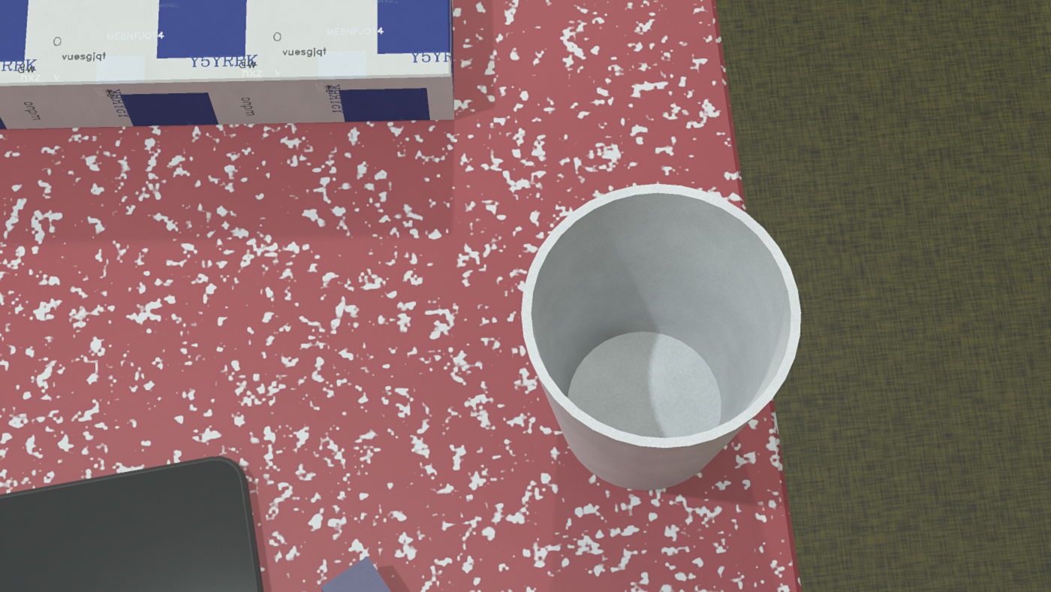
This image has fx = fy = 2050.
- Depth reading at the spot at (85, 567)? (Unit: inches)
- 27 in
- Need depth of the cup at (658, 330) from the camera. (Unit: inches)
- 29 in
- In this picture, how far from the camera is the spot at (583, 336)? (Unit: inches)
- 28 in
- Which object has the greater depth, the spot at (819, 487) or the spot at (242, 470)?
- the spot at (819, 487)
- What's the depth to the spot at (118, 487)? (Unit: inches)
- 28 in
